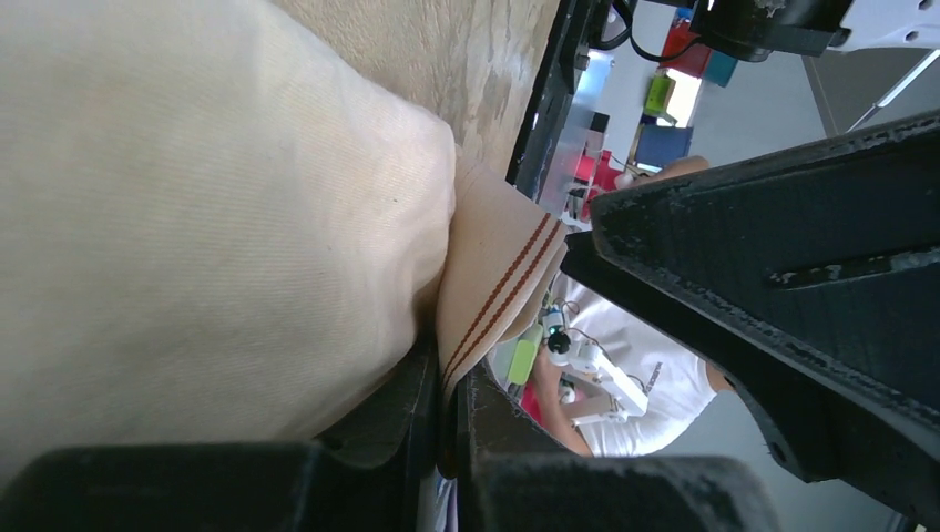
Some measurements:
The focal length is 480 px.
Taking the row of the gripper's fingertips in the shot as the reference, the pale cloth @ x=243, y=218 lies above it.
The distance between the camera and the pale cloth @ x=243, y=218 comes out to 69 mm.
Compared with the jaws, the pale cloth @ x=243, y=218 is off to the left.
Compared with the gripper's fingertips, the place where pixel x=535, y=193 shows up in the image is higher.
